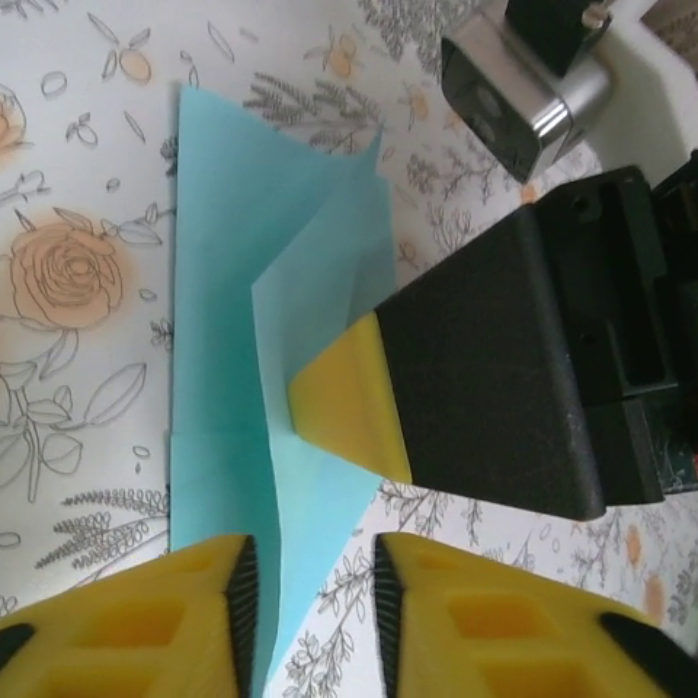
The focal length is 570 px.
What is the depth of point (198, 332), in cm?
15.6
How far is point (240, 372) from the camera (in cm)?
16.4
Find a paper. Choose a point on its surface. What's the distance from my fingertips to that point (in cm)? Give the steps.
Where the fingertips would meet: at (315, 557), depth: about 9.4 cm
Paper: at (275, 211), depth: about 18.2 cm
Forward = object depth - fingertip depth = 18.2 - 9.4 = 8.8 cm
Right of the fingertips: about -1.1 cm
Down from the fingertips: about -7.9 cm
Straight-line distance = sqrt(forward^2 + right^2 + down^2) = sqrt(8.8^2 + (-1.1)^2 + (-7.9)^2) = 11.9 cm
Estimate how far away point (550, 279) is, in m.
0.107
